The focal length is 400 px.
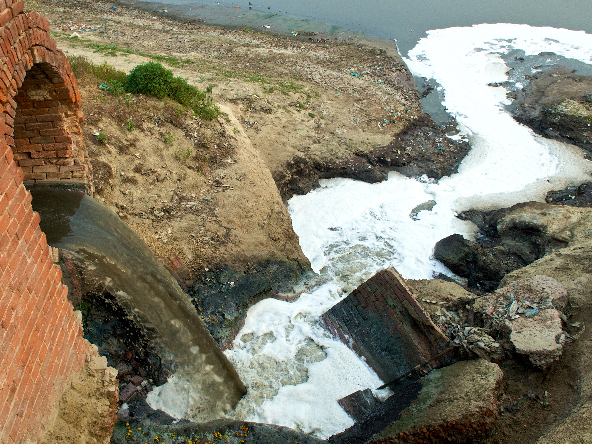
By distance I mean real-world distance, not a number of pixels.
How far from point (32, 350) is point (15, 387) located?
0.28 m

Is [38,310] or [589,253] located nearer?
[38,310]

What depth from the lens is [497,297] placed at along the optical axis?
208 inches

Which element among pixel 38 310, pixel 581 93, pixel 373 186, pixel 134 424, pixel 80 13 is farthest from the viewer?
pixel 80 13

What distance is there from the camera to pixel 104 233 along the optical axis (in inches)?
196

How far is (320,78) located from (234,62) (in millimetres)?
3392

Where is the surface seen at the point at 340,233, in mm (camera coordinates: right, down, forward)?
(1041, 257, 9234)

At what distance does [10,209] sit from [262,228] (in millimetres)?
4901

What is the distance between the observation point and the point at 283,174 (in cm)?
971

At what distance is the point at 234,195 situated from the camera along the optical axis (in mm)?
7729

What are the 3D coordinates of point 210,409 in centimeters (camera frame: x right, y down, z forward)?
(-98, 217, 461)

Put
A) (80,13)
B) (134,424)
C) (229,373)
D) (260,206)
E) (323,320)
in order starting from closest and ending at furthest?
(134,424), (229,373), (323,320), (260,206), (80,13)

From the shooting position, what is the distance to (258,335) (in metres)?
6.06

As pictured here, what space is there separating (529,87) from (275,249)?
14210 mm

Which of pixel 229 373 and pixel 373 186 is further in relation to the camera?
pixel 373 186

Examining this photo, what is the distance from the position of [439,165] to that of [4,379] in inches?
439

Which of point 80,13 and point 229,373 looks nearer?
point 229,373

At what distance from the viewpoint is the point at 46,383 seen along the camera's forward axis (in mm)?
3023

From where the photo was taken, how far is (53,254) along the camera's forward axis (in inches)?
155

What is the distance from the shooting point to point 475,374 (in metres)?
4.16

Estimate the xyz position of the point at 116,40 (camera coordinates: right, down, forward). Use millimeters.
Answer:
(-6953, -7019, 15432)

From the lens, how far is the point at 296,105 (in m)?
12.4

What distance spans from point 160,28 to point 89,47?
19.2 ft
